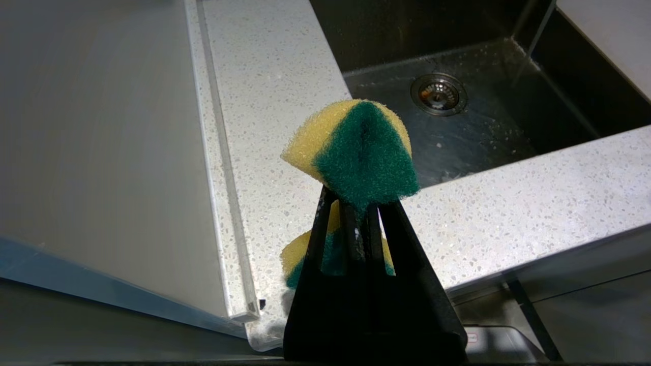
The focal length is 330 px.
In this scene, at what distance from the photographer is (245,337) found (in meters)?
0.273

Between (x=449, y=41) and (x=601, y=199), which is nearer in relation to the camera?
(x=601, y=199)

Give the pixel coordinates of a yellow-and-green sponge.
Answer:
(356, 148)

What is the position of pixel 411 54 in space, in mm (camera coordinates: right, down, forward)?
(183, -285, 702)

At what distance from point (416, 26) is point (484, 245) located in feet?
1.665

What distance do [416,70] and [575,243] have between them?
1.665 ft

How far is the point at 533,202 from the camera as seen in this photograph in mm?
321

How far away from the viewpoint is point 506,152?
0.597 metres

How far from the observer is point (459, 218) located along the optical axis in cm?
31.7

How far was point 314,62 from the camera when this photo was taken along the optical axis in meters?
0.425

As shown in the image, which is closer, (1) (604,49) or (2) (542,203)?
(2) (542,203)

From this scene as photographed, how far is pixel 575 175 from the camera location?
33.2 cm

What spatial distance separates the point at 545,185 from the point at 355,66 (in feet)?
1.548

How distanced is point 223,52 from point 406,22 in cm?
38.1

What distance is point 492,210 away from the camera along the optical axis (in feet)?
1.047

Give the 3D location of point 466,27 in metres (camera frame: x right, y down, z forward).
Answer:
(0.293, -0.331, 0.679)

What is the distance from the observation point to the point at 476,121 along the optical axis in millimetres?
637

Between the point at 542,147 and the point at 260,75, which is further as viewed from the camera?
the point at 542,147
